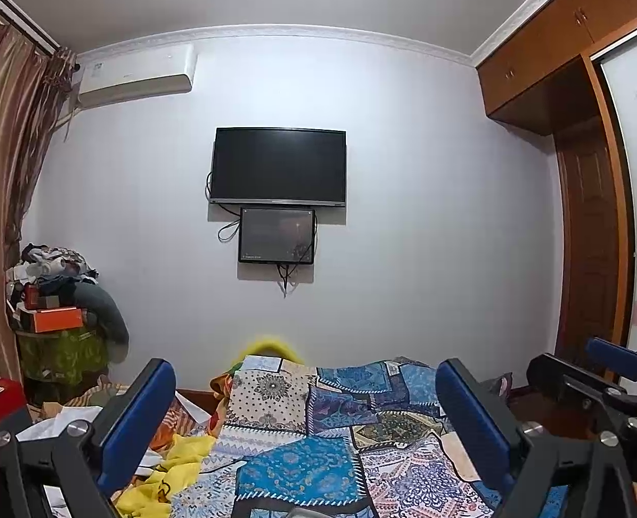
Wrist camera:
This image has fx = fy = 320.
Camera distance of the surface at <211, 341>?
166.9 cm from the camera.
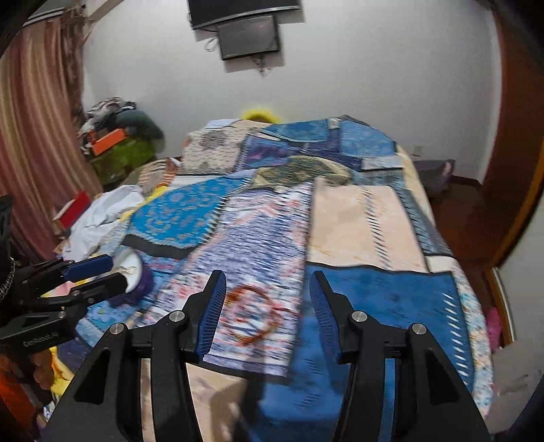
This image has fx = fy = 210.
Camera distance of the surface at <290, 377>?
12.9 cm from the camera.
